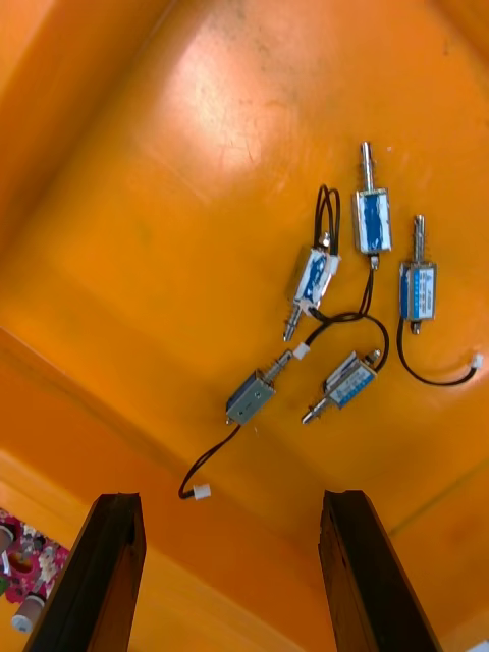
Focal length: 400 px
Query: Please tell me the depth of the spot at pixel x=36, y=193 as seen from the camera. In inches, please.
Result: 7.9 in.
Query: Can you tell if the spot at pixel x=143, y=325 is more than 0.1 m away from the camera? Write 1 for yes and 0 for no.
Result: 1
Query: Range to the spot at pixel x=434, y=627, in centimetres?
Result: 21.5 cm.
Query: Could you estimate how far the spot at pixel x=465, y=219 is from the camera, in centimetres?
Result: 20.6 cm.
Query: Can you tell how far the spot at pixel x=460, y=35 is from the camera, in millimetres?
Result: 180 mm.
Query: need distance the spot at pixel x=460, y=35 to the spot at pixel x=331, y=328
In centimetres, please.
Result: 15.1 cm.
